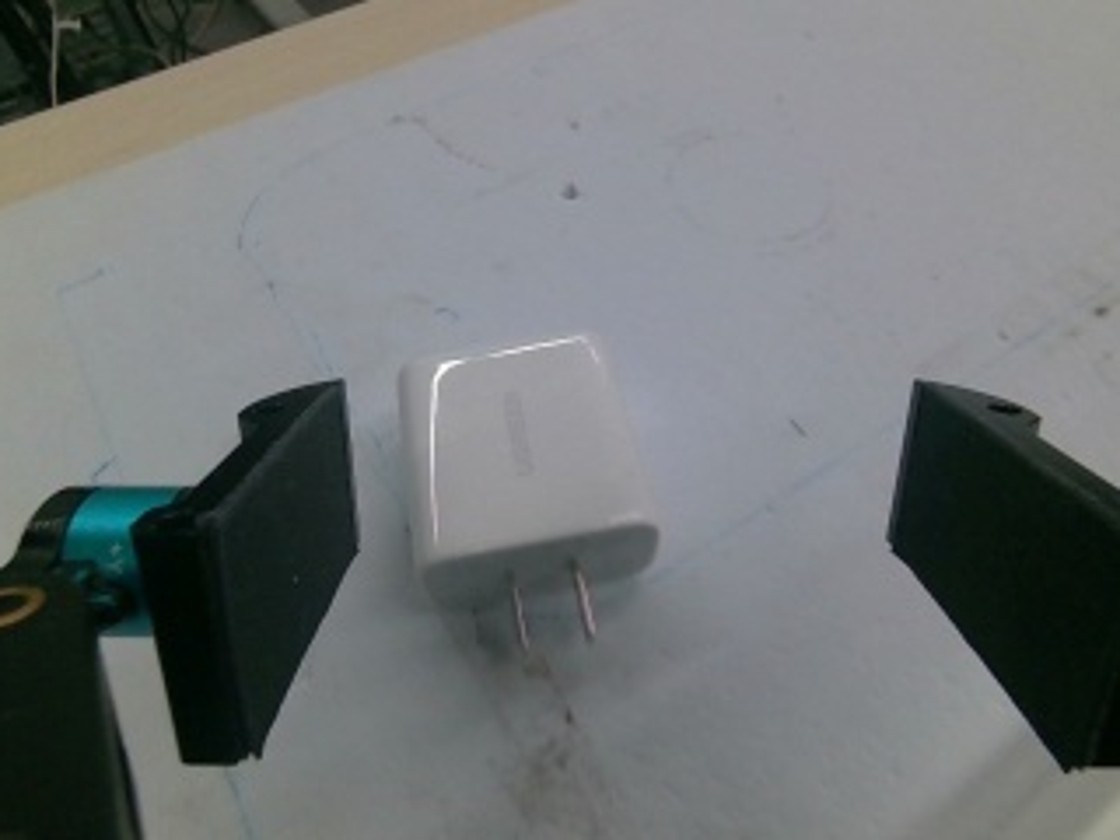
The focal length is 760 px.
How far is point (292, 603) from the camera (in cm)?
8.5
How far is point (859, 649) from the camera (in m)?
0.15
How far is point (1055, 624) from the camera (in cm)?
7.8
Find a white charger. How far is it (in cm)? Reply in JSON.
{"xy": [526, 498], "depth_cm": 14.4}
